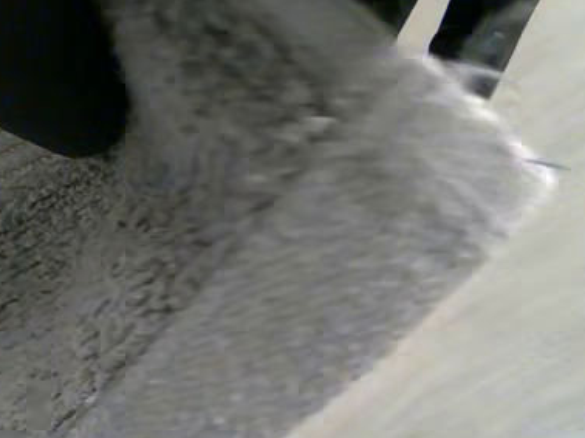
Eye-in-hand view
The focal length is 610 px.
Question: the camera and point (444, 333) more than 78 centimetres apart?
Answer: nope

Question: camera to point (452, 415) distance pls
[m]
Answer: approx. 0.595 metres

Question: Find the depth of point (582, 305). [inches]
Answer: approx. 22.6 inches

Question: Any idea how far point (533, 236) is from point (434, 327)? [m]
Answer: approx. 0.119 metres

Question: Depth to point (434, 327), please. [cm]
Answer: approx. 58.4 centimetres

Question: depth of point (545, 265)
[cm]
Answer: approx. 57.0 centimetres

